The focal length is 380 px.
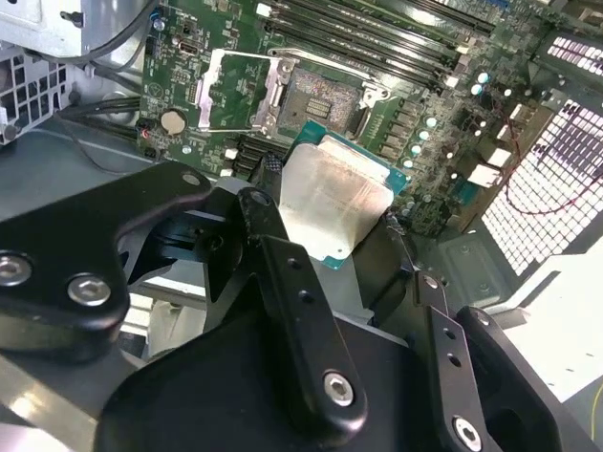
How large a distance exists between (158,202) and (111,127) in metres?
0.301

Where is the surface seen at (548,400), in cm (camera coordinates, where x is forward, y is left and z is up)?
(8.8, -5.7, -4.1)

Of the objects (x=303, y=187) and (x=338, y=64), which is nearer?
(x=303, y=187)

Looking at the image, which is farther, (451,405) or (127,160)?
(127,160)

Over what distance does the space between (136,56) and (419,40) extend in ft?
0.731

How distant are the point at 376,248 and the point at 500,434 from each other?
6.9 centimetres

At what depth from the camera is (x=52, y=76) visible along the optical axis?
28.9 cm

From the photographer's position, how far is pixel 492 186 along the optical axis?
1.070ft

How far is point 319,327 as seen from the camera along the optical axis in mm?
72

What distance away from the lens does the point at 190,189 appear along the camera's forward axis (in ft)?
0.323

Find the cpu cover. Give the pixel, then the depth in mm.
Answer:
(236,87), 307 mm

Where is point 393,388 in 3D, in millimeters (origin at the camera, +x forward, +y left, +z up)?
(76, -19, -33)

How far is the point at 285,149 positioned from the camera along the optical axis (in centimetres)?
33.4

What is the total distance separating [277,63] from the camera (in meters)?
0.288

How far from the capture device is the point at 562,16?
218mm

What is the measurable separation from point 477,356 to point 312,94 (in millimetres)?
249

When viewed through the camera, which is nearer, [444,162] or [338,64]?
[338,64]

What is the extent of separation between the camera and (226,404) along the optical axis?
59 millimetres
